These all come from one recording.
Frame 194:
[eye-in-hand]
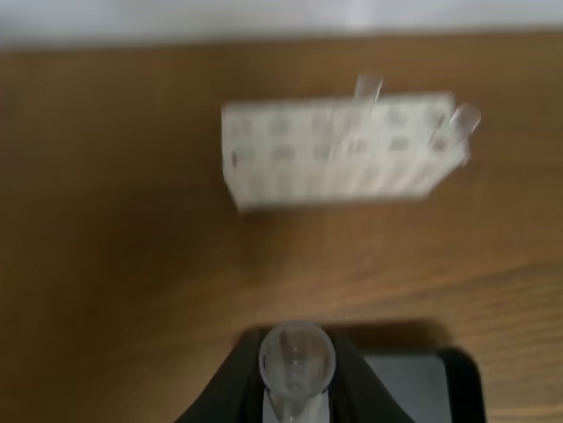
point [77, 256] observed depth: 14 inches.
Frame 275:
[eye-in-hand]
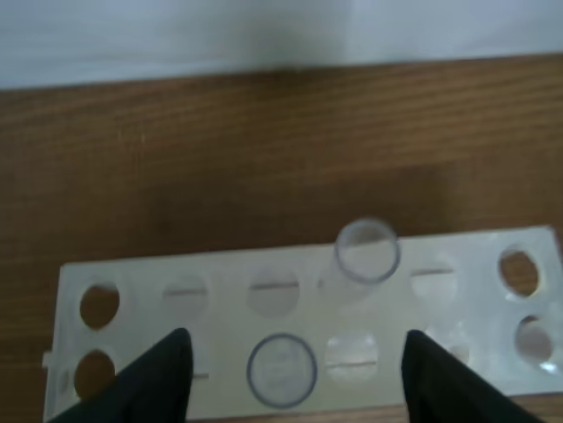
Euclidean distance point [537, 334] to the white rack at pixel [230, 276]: 4 inches.
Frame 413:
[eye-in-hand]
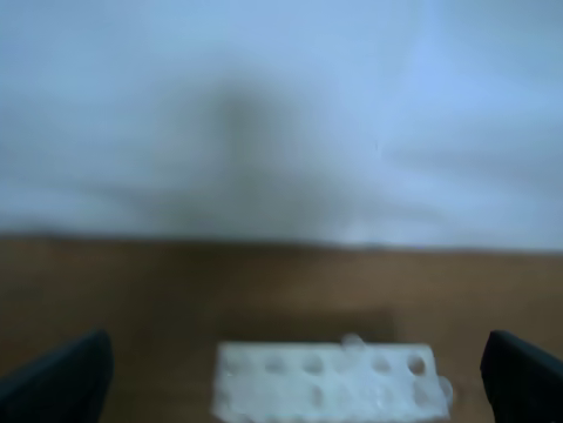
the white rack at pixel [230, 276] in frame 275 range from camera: 5 inches.
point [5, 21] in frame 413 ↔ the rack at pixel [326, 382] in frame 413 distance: 13 inches.
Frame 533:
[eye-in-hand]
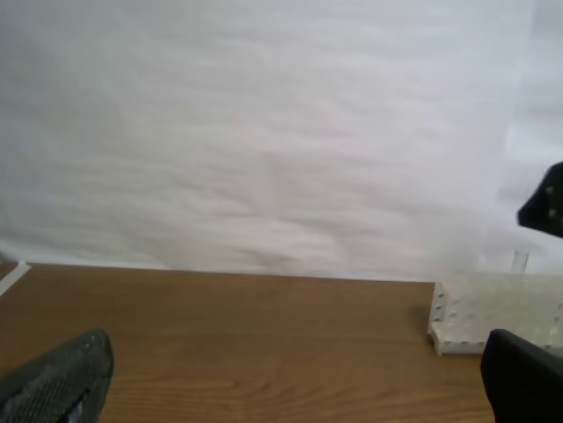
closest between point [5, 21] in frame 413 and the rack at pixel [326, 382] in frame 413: Point [5, 21] in frame 413.
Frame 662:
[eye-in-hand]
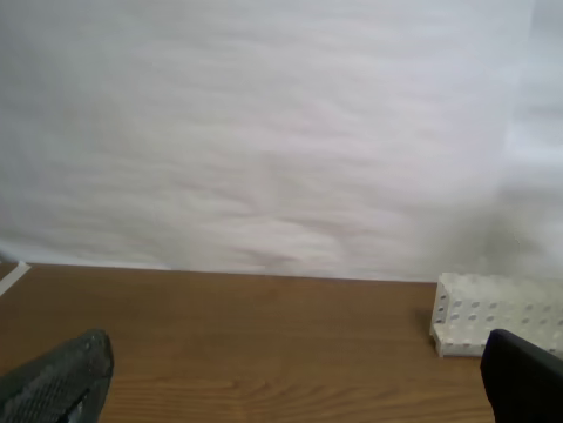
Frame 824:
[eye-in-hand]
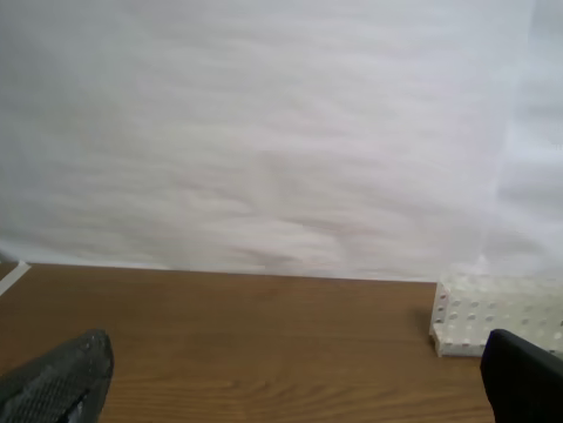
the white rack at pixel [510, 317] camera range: 18 inches.
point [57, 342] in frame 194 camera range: 13 inches.
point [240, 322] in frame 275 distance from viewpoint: 5 inches.
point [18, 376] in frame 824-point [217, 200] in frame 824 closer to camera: Point [18, 376] in frame 824.
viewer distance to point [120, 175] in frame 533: 25 inches.
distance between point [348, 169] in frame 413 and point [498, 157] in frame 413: 5 inches.
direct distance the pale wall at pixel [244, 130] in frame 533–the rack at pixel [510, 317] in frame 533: 18 inches.
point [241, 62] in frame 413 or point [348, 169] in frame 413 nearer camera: Point [241, 62] in frame 413.
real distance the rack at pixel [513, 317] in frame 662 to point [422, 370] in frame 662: 5 inches.
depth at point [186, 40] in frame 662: 22 inches.
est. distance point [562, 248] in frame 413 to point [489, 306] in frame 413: 5 inches.
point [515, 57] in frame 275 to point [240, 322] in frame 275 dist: 10 inches.
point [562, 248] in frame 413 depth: 18 inches.
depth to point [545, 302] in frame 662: 18 inches.
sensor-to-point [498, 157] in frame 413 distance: 13 inches.
